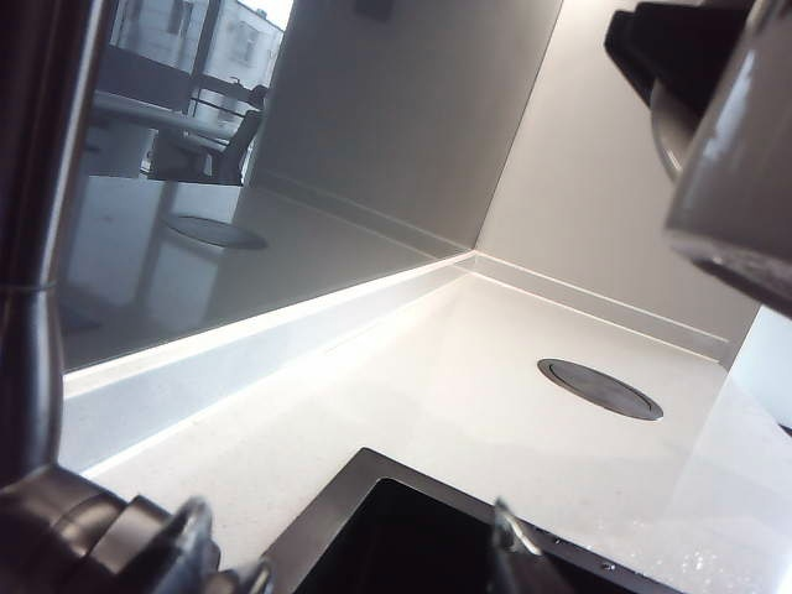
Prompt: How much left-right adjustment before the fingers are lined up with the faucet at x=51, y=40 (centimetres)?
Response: 8.6 centimetres left

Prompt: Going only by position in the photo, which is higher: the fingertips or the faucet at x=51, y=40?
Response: the faucet at x=51, y=40

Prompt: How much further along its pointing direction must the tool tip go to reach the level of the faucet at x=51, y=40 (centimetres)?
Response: 9.9 centimetres

